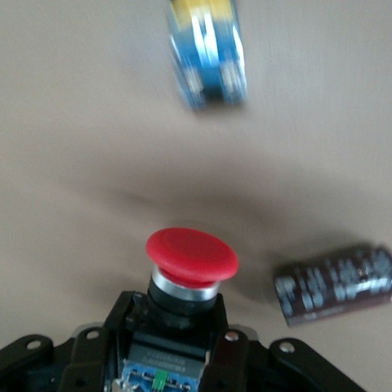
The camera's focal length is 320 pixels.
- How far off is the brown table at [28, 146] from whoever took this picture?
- The brown table at [28, 146] appears at a camera distance of 0.186 m.
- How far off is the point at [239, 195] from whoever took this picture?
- The point at [239, 195] appears at a camera distance of 0.178 m.
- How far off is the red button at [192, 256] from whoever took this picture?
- The red button at [192, 256] appears at a camera distance of 0.123 m.
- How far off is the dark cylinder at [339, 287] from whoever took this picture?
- The dark cylinder at [339, 287] appears at a camera distance of 0.158 m.
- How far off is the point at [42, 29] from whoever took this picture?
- The point at [42, 29] appears at a camera distance of 0.170 m.
